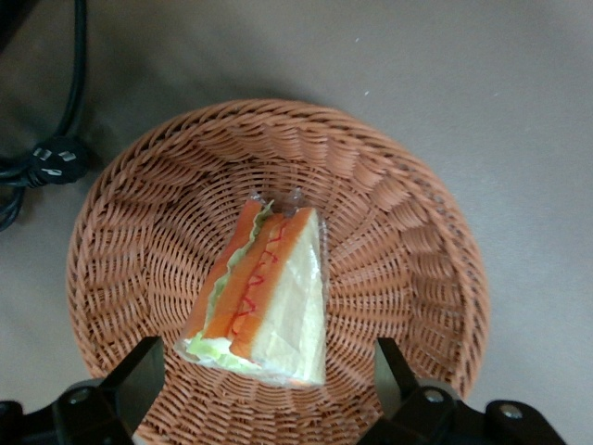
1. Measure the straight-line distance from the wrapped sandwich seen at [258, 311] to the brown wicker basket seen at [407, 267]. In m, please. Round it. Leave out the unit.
0.14
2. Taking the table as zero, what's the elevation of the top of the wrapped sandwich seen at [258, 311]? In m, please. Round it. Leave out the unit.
0.13
